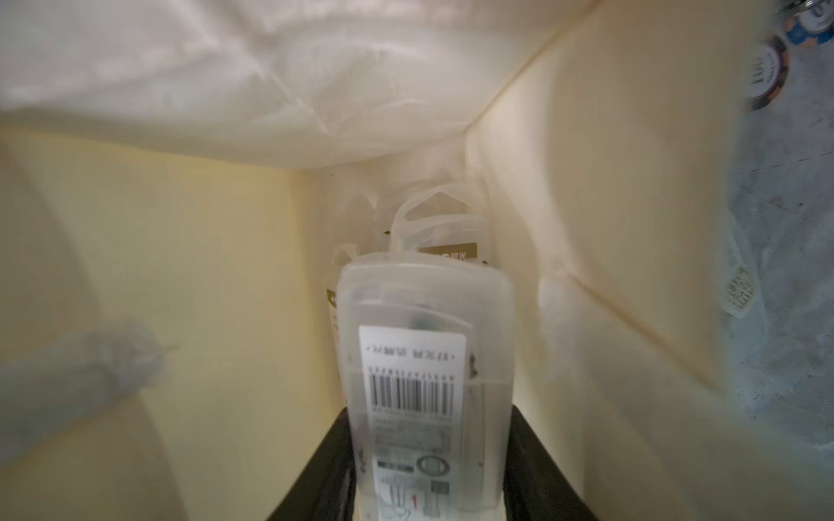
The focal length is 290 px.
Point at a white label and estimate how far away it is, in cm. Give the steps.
Position in the image: (412, 361)
Edges: (369, 423), (461, 423)
Apparent span = 461 − 369 = 92 px
Actual span ≈ 2.3 cm
Depth = focal length × actual span ÷ apparent span = 290 × 2.3 ÷ 92 = 7.2 cm
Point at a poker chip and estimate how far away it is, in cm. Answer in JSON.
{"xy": [769, 67], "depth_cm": 17.5}
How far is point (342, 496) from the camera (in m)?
0.066
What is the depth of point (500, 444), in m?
0.075
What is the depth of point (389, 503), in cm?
7.9
